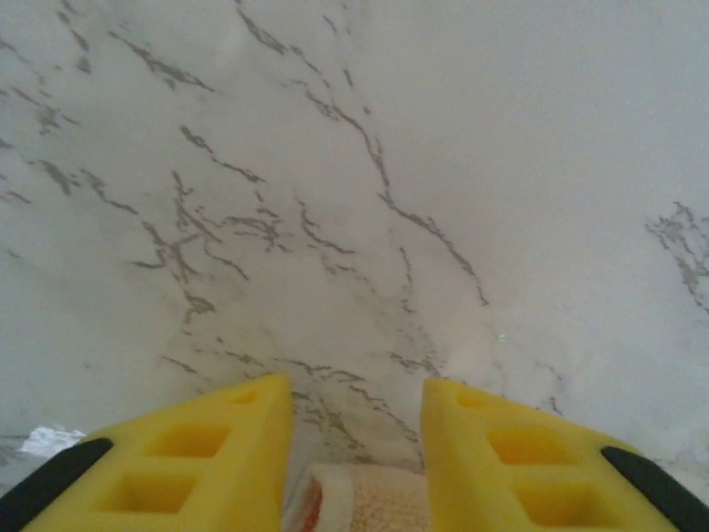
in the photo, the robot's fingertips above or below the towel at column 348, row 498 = above
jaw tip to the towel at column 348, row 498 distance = 20 mm
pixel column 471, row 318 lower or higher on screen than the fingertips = higher
